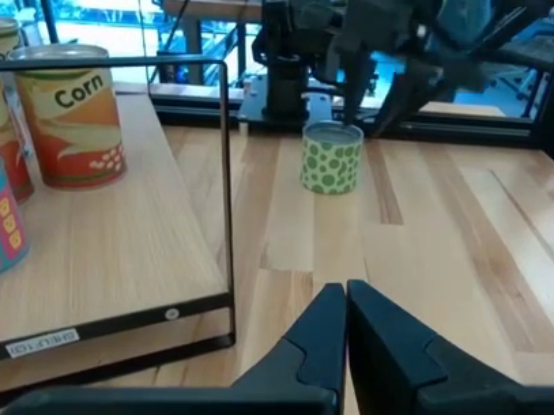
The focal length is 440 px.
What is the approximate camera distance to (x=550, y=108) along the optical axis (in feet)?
1.833

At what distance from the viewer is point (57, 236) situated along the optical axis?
1.008ft

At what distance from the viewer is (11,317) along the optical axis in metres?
0.243

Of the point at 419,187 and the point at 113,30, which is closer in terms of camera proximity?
the point at 419,187

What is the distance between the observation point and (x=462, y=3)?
1.268 ft

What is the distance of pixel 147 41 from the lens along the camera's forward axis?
11.340 feet

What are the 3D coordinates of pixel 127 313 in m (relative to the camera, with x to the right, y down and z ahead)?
(-0.084, 0.060, 0.249)

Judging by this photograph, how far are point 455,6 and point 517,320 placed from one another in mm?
272

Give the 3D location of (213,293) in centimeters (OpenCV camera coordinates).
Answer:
(-3.8, 5.1, 26.5)

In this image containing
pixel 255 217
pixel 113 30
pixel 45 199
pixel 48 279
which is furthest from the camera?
pixel 113 30

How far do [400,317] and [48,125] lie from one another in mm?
319

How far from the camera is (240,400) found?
35mm

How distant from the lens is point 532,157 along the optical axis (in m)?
0.568

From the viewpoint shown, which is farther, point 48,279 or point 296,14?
point 296,14

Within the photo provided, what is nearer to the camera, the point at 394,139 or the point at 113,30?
the point at 394,139

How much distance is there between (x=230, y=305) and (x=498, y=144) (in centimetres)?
48.1

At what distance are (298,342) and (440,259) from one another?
0.333m

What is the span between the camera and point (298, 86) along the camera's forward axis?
583mm

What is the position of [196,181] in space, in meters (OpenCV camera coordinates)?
(-0.085, -0.027, 0.475)

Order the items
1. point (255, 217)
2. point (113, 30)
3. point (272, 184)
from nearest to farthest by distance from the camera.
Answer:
point (255, 217), point (272, 184), point (113, 30)

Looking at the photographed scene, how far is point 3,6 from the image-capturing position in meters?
3.530

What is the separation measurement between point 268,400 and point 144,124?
0.483 m

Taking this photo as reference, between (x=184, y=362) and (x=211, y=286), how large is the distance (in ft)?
0.171
